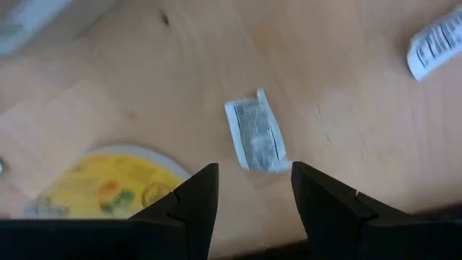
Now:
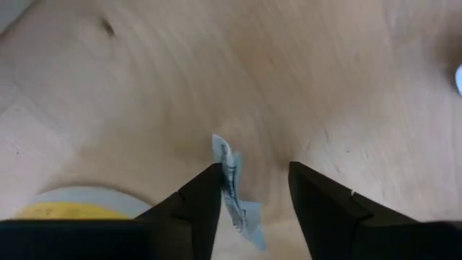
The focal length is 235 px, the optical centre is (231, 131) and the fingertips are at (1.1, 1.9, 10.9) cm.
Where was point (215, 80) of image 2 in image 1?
[238, 59]
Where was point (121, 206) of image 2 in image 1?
[160, 164]
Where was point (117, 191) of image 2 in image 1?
[154, 152]
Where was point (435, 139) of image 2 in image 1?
[398, 113]
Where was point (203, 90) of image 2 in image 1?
[229, 66]
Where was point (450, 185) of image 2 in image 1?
[412, 151]
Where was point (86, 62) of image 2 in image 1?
[146, 45]
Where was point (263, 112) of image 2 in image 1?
[272, 86]
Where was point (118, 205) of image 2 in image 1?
[156, 161]
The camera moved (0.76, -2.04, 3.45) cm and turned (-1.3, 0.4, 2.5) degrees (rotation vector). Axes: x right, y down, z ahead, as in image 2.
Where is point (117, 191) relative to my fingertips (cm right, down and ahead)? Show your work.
In image 1: (154, 152)
Lens distortion: small
With the camera's turn undone = (154, 152) rotated by (1.3, -0.4, -2.5) degrees = (153, 150)
Disparity in y = 150 - 191 = -41 px
Pixels from centre = 150 - 131 = 19 px
Depth = (focal length * move down - pixels from centre * move ahead) / disparity = (235 * (-2.04) - 19 * 3.45) / (-41) = (-479.4 - 65.55) / (-41) = -544.95 / (-41) = 13.3 cm
Right of the camera = (x - centre x) * depth / focal length = (117 - 231) * 13.3 / 235 = -6.5 cm
Down from the camera = (y - centre y) * depth / focal length = (191 - 131) * 13.3 / 235 = 3.4 cm
From the fingertips = (right, down, depth) - fingertips = (-6.5, 3.4, 13.3) - (1.1, 1.9, 10.9) = (-7.6, 1.5, 2.4) cm
Is that point where the fingertips would close? no
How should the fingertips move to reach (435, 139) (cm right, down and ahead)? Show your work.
In image 1: (398, 113)
Lens distortion: small
With the camera's turn undone = (398, 113) rotated by (1.3, -0.4, -2.5) degrees = (395, 101)
Disparity in x = 395 - 435 = -40 px
Pixels from centre = 395 - 231 = 164 px
Depth = (focal length * move right - pixels from centre * move ahead) / disparity = (235 * 0.76 - 164 * 3.45) / (-40) = (178.6 - 565.8) / (-40) = -387.2 / (-40) = 9.7 cm
Right of the camera: about 8.6 cm
Down from the camera: about 0.4 cm
From the fingertips = (right, down, depth) - fingertips = (8.6, 0.4, 9.7) - (1.1, 1.9, 10.9) = (7.5, -1.5, -1.2) cm
Is that point where the fingertips would close? no
